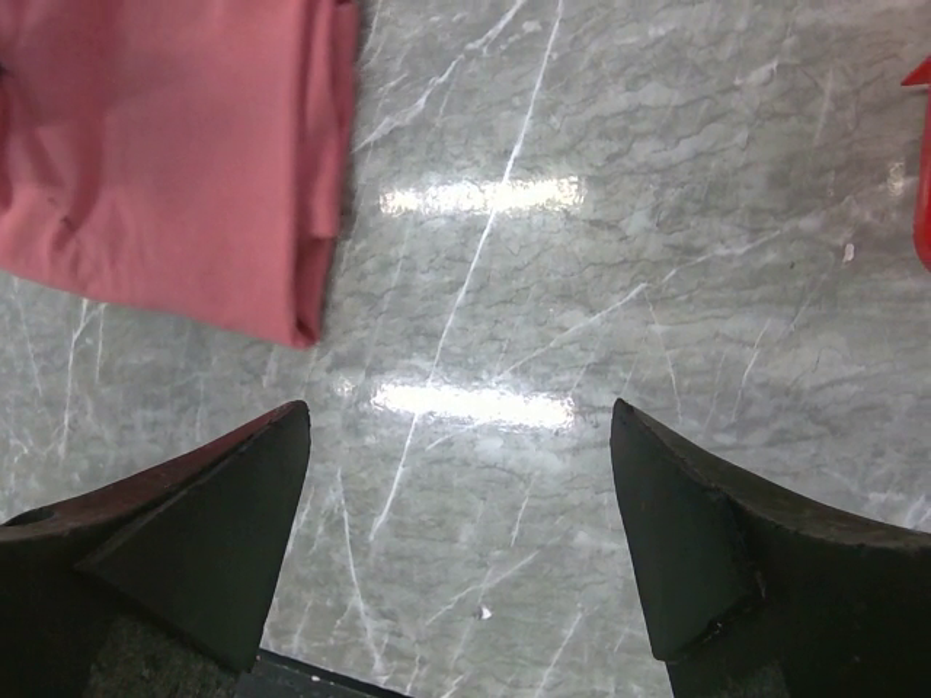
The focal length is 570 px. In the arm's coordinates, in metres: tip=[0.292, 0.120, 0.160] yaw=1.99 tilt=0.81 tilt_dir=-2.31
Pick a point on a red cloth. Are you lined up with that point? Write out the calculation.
Red cloth: pixel (176, 130)
Going straight down, the gripper lands at: (586, 343)
Error right in the picture ≈ -0.240 m
Error up in the picture ≈ 0.117 m
Picture right, in the arm's axes = (cos(yaw), sin(yaw)) = (cos(1.99), sin(1.99)) = (-0.407, 0.913)
Picture up, in the arm's axes = (-sin(yaw), cos(yaw)) = (-0.913, -0.407)
Move = error right × picture right + error up × picture up = -0.240 × (-0.407, 0.913) + 0.117 × (-0.913, -0.407) = (-0.009, -0.267) m
New position = tip + move = (0.292, 0.120) + (-0.009, -0.267) = (0.283, -0.147) m
Distance to move = √((-0.009)² + (-0.267)²) = 0.267 m
Lined up (within 0.02 m)? 0.267 ≥ 0.02, so no
